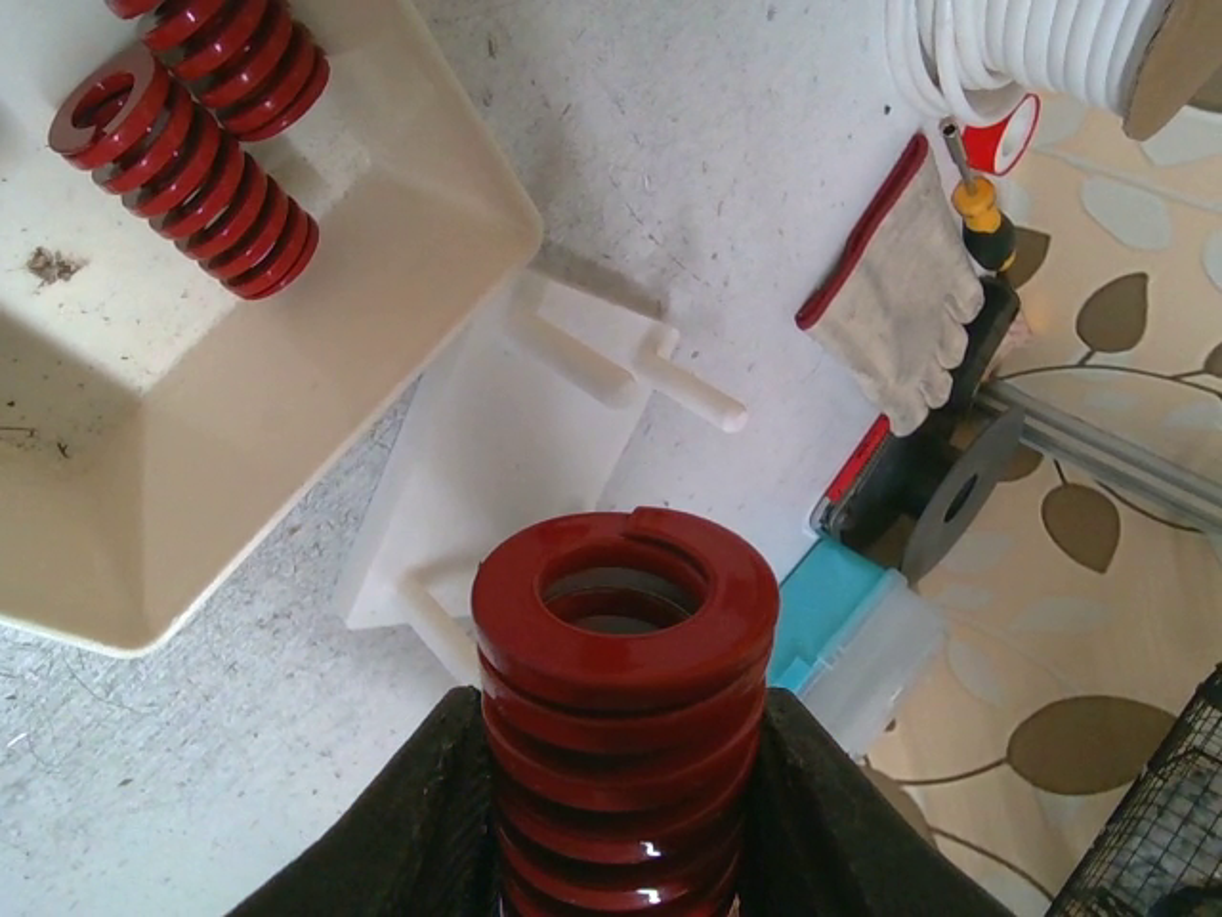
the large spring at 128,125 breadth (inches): 1.0
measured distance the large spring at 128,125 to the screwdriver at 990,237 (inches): 21.4
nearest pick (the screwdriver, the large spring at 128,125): large spring
